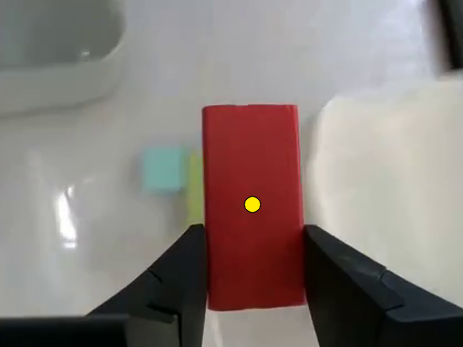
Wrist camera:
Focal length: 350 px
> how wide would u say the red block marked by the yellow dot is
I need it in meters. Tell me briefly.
Looks like 0.028 m.
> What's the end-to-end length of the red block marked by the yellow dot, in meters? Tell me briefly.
My estimate is 0.058 m.
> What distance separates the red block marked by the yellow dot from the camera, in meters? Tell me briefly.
I'd say 0.100 m.
